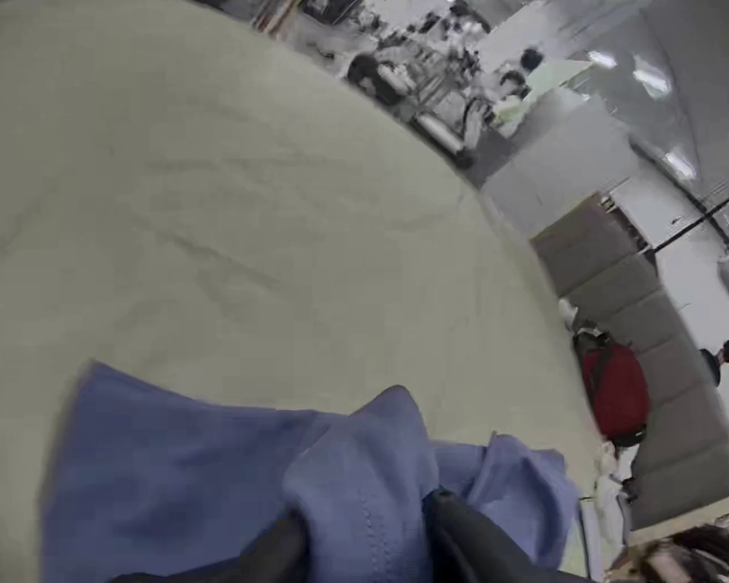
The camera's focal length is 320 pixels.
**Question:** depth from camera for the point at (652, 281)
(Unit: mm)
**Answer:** Approx. 730 millimeters.

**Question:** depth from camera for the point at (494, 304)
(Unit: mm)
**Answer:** Approx. 508 millimeters.

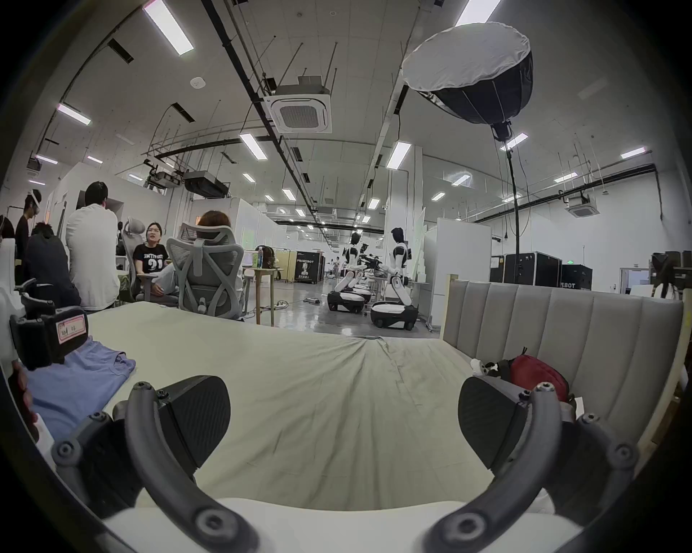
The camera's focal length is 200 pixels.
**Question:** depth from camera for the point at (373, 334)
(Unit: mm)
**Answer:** Approx. 2756 millimeters.

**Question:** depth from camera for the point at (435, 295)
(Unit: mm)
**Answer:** Approx. 2996 millimeters.

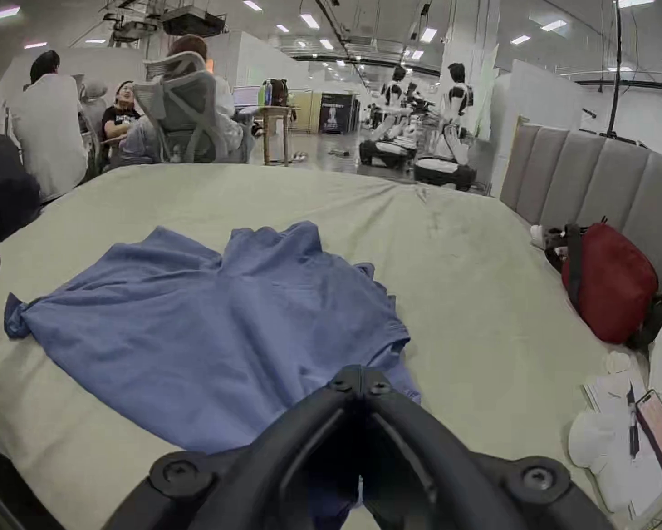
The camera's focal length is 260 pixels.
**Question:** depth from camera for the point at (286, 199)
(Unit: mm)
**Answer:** Approx. 681 millimeters.

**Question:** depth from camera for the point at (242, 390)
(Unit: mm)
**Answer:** Approx. 224 millimeters.

